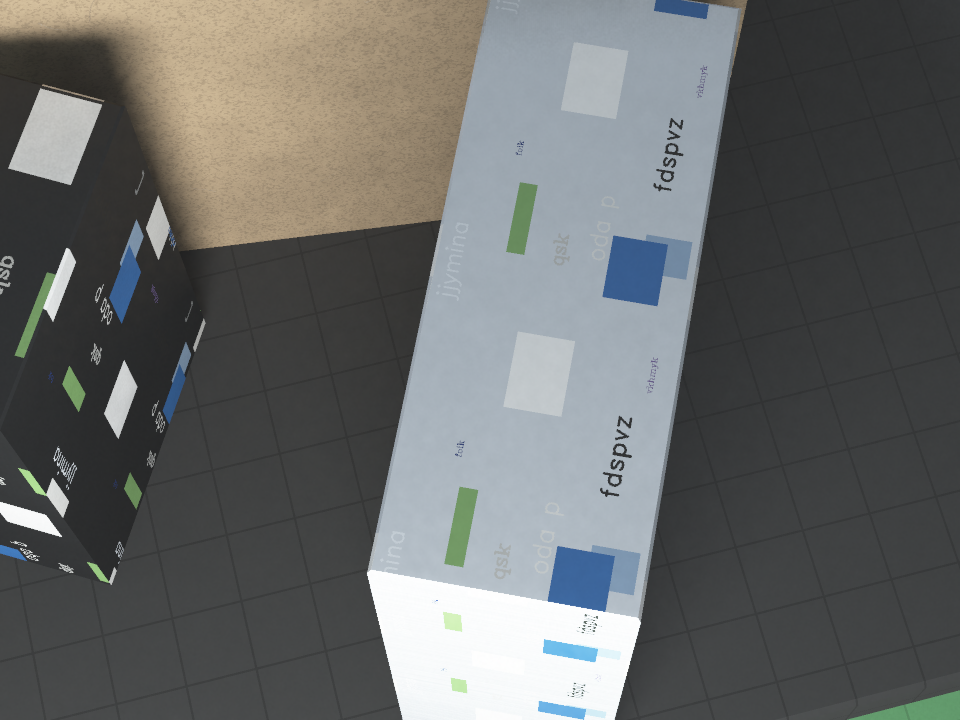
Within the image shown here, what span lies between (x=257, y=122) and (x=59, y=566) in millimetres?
164

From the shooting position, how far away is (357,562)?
0.712 metres

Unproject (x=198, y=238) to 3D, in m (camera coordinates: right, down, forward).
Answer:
(-0.098, -0.043, 0.743)

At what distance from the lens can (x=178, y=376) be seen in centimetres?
72.3

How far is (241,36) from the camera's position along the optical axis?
614mm

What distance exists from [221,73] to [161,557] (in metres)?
0.174

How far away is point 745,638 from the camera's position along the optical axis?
2.302ft

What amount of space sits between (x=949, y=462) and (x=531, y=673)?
0.217 meters

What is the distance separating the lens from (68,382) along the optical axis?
1.969 ft

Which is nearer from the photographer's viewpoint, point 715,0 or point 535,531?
point 535,531

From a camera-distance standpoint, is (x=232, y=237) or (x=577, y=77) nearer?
(x=577, y=77)

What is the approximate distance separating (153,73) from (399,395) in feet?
0.519

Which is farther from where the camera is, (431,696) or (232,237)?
(232,237)

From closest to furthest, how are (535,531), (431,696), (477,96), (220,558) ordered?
(535,531)
(477,96)
(431,696)
(220,558)

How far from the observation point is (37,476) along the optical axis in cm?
59.5

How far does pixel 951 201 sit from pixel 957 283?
0.031m

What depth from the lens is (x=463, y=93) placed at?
66.5 centimetres

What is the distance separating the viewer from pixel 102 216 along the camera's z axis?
23.23 inches

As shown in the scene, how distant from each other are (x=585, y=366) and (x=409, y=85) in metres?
0.174

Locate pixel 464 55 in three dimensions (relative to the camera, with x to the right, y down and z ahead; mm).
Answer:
(-5, -92, 641)

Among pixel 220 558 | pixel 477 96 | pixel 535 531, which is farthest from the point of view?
pixel 220 558

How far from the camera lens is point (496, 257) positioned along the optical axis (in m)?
0.522

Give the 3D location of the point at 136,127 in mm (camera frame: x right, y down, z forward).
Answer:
(-107, -72, 658)
